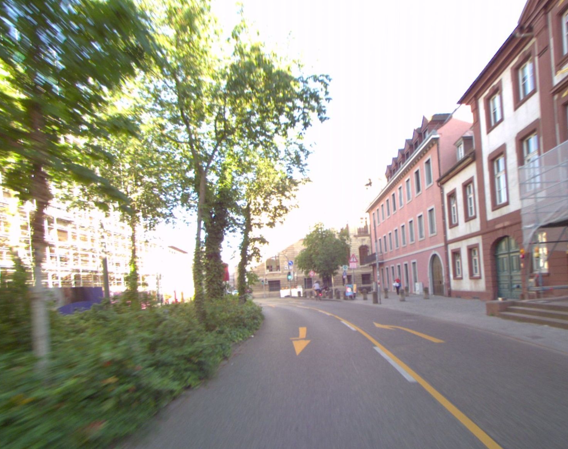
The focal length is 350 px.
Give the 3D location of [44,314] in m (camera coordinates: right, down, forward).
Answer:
(-4.02, 1.57, 6.30)

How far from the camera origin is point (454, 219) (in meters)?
21.9

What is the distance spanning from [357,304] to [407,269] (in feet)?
35.0

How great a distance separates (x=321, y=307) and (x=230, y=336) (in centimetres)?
1526

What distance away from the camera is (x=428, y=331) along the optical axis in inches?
408

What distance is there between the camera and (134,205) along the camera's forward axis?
59.9ft

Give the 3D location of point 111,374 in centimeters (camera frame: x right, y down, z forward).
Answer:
(-169, 150, 350)

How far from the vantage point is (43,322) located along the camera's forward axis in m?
6.11

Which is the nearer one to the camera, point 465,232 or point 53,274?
point 465,232

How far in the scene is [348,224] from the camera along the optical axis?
196ft

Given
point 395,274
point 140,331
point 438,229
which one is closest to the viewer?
point 140,331

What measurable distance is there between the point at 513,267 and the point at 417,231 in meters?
13.4

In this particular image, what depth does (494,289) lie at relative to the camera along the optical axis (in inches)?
651

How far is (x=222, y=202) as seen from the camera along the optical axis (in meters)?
14.6

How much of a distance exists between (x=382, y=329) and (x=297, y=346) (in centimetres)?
370

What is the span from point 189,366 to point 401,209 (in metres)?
30.6

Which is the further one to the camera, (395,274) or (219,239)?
(395,274)

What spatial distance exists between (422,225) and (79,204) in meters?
22.9

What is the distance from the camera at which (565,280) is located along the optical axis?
11.1m

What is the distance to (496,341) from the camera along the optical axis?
819cm

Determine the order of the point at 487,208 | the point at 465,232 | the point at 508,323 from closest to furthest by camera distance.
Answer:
the point at 508,323, the point at 487,208, the point at 465,232

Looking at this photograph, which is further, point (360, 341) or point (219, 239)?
point (219, 239)

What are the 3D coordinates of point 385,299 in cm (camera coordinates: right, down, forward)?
(814, 585, 2623)
